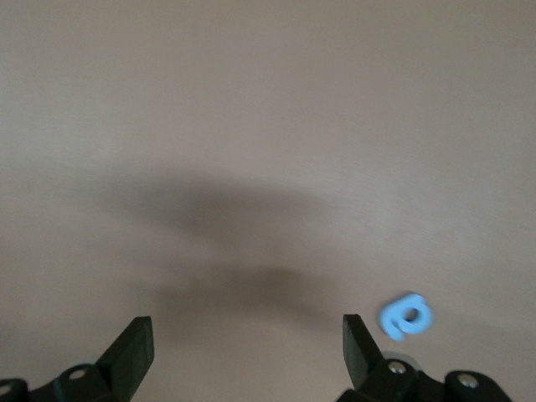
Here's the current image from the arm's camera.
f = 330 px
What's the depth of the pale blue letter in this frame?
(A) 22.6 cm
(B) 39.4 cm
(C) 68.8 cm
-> A
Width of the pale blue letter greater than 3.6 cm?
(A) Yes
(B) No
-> B
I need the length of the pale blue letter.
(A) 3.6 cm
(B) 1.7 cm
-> A
